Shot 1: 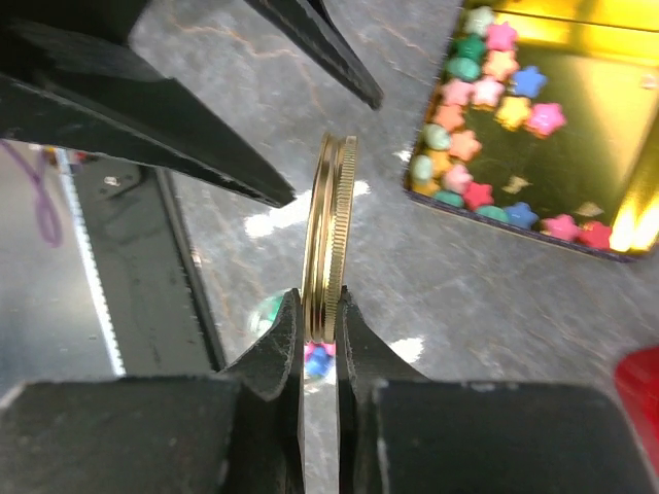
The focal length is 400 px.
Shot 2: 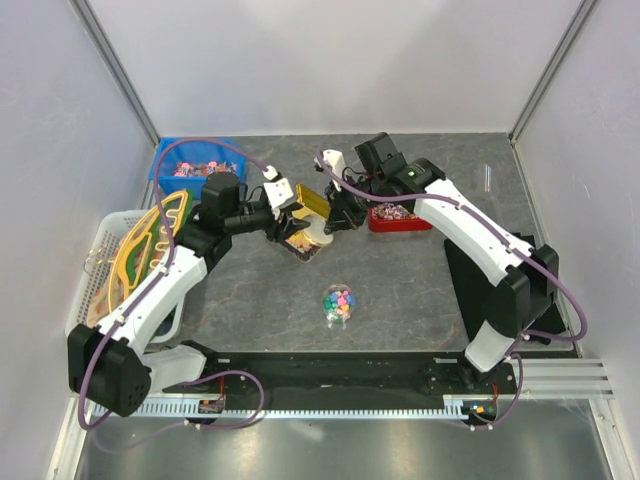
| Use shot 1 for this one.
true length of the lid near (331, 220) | 6.8 cm |
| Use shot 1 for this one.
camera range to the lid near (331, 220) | 12.0 cm |
